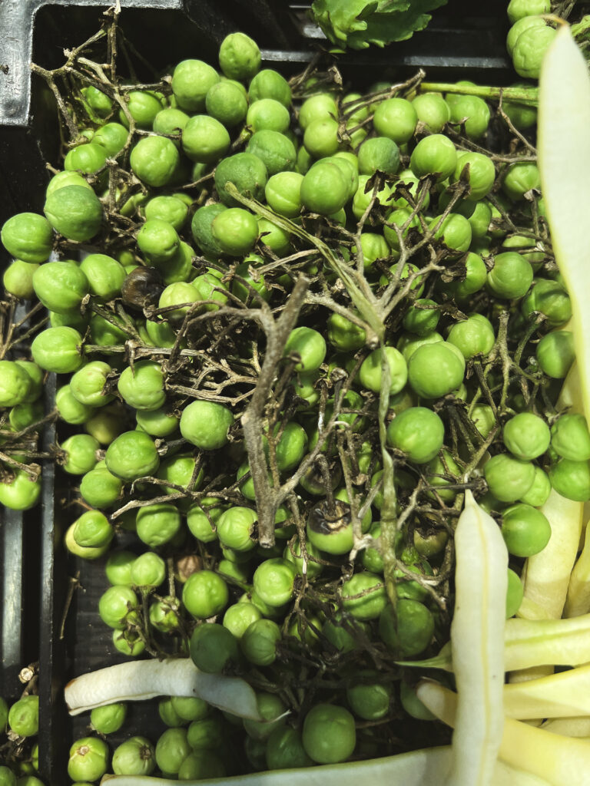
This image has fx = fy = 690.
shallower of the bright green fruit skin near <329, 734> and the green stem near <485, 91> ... the bright green fruit skin
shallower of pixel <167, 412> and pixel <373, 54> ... pixel <167, 412>
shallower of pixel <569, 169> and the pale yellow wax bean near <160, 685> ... pixel <569, 169>
